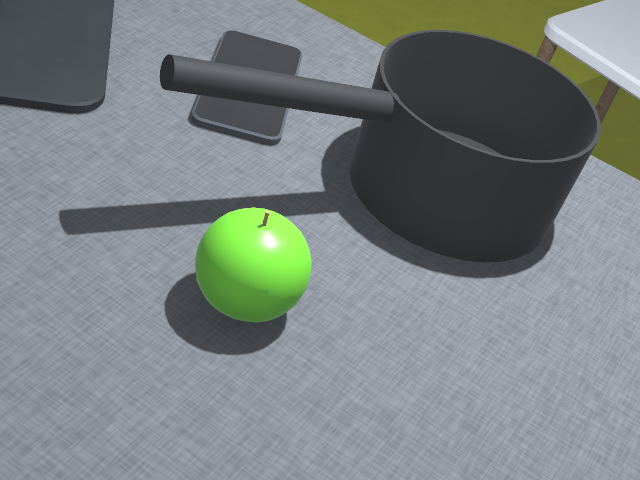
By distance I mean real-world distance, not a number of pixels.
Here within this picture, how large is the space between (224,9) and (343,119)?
0.182 metres

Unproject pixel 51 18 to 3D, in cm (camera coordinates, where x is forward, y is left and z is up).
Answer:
(82.8, 22.2, 18.3)

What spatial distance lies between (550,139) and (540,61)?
0.062 metres

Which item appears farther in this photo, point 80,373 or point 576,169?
point 576,169

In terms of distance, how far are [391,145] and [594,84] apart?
7.017 ft

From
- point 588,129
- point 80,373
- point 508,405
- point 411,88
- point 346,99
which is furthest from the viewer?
point 411,88

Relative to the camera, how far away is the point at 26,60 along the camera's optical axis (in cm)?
77.4

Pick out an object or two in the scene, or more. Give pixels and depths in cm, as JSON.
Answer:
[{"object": "pot", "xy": [427, 164], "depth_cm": 69.3}]

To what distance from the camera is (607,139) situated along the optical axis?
249.6cm

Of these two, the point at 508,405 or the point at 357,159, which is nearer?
the point at 508,405

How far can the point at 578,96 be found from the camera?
0.773 m

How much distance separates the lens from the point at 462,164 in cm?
68.1

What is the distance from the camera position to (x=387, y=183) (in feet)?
2.380

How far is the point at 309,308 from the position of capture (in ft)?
2.155

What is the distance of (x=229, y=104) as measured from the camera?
0.799 meters

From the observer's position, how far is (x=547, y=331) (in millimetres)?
697

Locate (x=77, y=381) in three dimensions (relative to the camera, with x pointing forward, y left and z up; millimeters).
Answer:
(567, 137, -80)

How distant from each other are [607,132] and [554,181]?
6.299 feet
